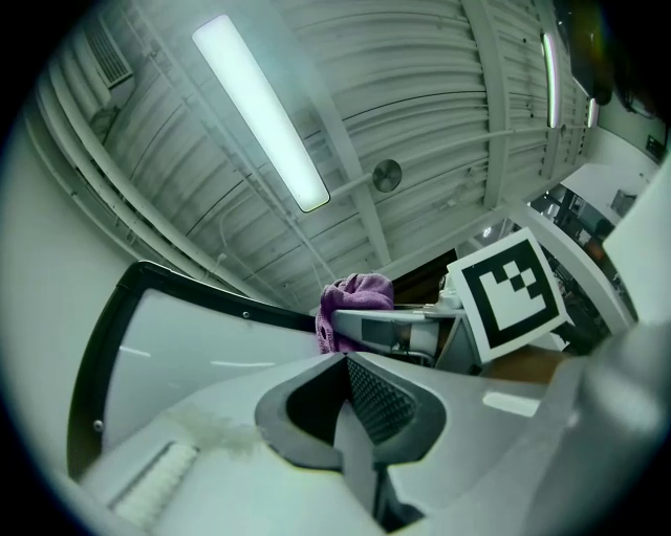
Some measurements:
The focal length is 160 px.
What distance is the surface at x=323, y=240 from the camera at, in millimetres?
1502 mm
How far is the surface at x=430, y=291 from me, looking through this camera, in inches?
79.4 in
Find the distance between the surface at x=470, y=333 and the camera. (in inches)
3.2 in
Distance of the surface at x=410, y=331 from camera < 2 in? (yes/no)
no
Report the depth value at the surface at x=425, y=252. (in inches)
63.0 in
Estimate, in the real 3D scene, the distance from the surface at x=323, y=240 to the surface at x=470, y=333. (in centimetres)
148.4 cm
